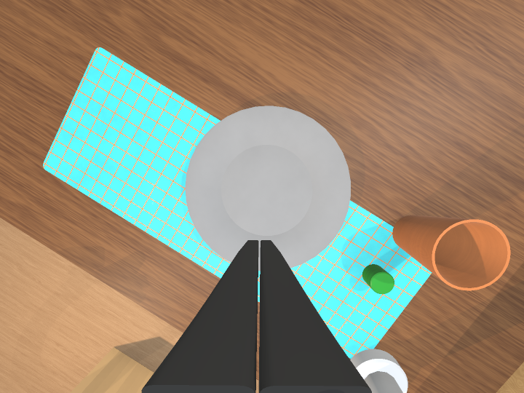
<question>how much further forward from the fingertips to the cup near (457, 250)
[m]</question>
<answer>Around 0.133 meters.</answer>
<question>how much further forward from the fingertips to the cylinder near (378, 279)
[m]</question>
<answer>Around 0.137 meters.</answer>
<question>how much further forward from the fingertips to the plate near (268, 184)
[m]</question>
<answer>Around 0.213 meters.</answer>
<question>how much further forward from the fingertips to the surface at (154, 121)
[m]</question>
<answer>Around 0.260 meters.</answer>
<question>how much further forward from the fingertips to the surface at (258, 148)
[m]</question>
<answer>Around 0.232 meters.</answer>
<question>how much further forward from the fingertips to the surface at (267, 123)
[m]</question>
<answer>Around 0.234 meters.</answer>
